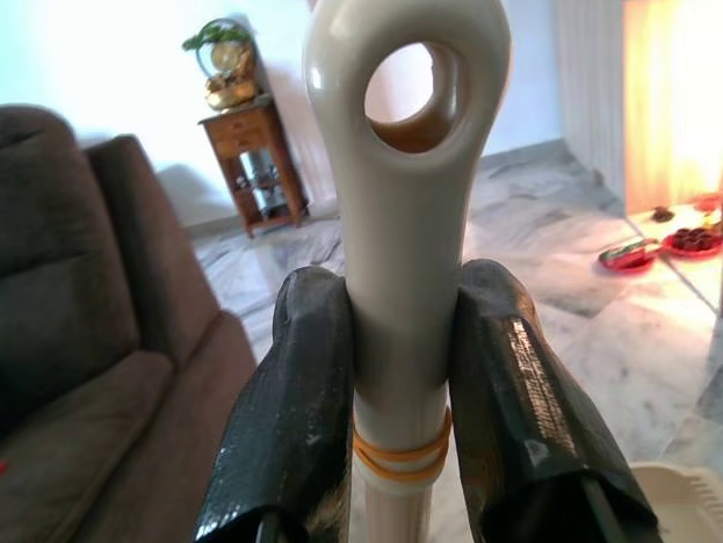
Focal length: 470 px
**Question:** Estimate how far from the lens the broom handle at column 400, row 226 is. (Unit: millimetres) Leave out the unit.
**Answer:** 70

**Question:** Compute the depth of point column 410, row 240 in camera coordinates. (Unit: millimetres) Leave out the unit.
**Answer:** 72

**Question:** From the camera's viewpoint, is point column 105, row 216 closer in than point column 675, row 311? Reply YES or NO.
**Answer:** YES

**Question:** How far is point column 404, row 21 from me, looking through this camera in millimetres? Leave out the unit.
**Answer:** 58

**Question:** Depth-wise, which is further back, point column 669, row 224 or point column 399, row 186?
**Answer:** point column 669, row 224

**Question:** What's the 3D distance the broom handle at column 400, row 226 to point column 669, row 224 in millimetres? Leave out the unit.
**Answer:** 1771

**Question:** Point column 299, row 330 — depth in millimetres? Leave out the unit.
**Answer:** 73

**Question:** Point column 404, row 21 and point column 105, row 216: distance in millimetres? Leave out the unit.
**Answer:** 778

